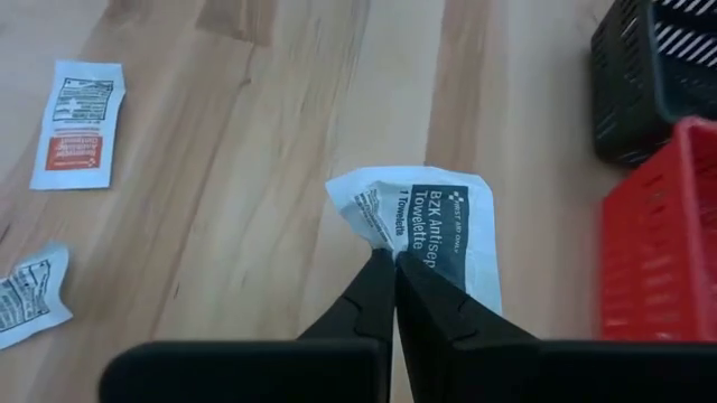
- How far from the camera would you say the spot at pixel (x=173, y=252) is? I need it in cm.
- It's roughly 15.0 cm from the lens.
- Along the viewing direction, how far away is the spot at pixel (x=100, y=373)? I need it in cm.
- Depth: 13.2 cm.
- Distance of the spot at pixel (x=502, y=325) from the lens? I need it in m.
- Depth: 0.063 m.
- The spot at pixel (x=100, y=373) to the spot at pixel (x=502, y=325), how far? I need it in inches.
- Around 5.7 in.
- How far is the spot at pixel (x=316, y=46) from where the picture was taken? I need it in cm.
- Its depth is about 19.6 cm.
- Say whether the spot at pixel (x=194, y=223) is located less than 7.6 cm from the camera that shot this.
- no
